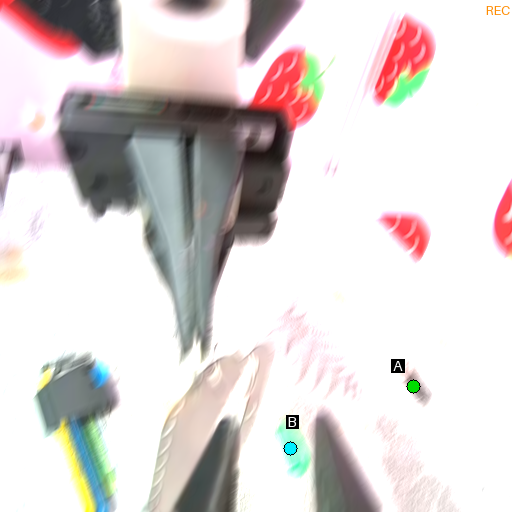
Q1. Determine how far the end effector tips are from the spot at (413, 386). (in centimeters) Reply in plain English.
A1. Straight-line range from the fingertips to the spot at (413, 386): 40.7 cm.

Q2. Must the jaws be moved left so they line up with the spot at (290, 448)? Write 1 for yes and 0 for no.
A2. 0

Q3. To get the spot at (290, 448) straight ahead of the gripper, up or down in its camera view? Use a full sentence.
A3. Aiming the end effector at the spot at (290, 448) requires, in the camera image, a move down.

